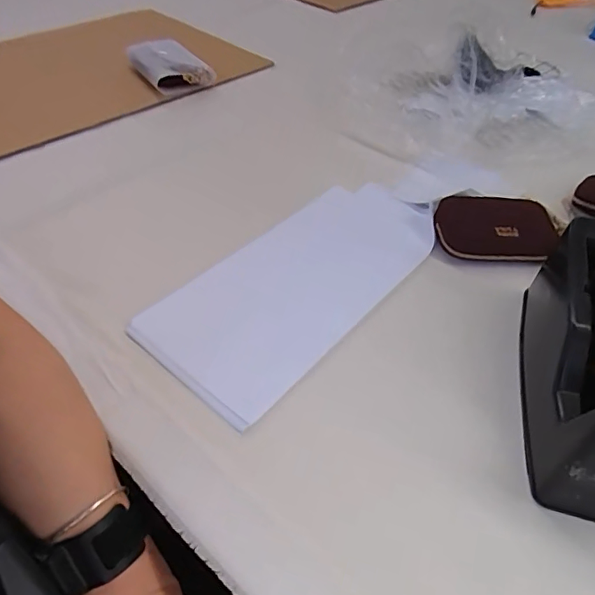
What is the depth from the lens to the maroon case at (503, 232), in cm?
50.1
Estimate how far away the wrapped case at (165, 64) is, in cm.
72.6
